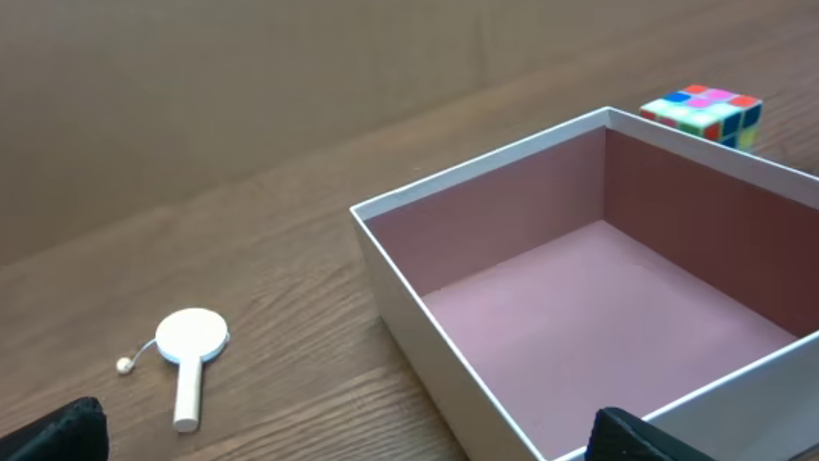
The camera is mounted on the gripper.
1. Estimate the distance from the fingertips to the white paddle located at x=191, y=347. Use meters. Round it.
0.28 m
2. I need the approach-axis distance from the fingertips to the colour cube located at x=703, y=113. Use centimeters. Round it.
30 cm
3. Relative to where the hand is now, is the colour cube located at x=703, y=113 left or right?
right
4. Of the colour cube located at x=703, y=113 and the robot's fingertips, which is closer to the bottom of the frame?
the robot's fingertips
